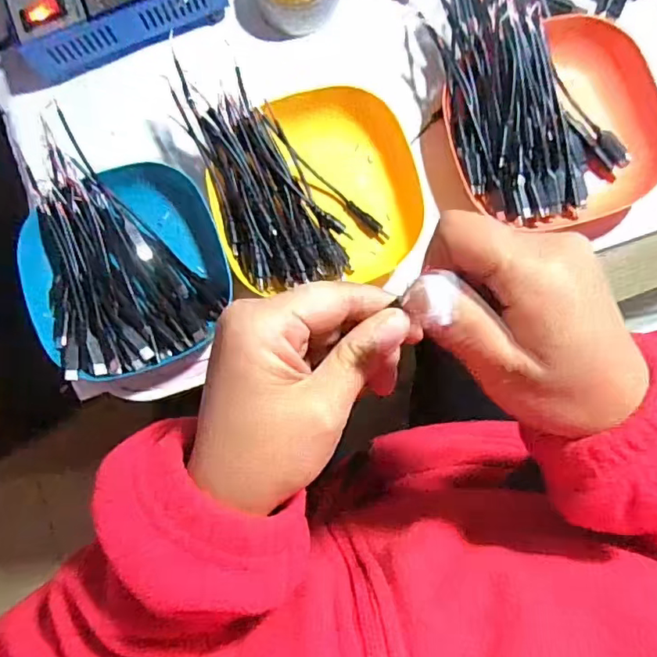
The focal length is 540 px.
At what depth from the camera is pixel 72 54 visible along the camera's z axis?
1.378 ft

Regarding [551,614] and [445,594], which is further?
[445,594]

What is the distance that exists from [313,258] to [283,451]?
7.46 inches

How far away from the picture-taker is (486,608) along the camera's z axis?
8.79 inches

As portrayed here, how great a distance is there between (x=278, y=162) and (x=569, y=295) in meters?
0.243

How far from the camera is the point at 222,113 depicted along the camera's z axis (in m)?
0.384

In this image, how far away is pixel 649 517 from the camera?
21.2cm

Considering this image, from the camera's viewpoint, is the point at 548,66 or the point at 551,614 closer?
the point at 551,614

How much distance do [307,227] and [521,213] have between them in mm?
145

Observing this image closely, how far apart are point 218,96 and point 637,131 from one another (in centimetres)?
28.3

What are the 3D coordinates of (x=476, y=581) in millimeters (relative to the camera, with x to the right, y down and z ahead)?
(70, 120, 240)

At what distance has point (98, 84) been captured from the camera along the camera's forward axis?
421 millimetres

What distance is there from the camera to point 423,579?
0.810ft

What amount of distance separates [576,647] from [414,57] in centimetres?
39.6

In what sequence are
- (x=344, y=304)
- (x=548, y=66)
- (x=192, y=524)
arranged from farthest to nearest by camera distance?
(x=548, y=66)
(x=344, y=304)
(x=192, y=524)

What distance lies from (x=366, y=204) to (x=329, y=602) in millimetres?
272

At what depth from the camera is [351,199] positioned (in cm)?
40.1

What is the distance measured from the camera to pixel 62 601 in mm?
243

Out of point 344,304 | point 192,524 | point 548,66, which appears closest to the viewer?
point 192,524

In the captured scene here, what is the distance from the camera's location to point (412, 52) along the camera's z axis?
424mm

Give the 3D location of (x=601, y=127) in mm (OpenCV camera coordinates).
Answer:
(189, -135, 386)

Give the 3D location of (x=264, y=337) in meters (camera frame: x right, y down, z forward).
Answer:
(-0.024, 0.005, 0.206)

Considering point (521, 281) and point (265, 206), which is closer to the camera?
point (521, 281)
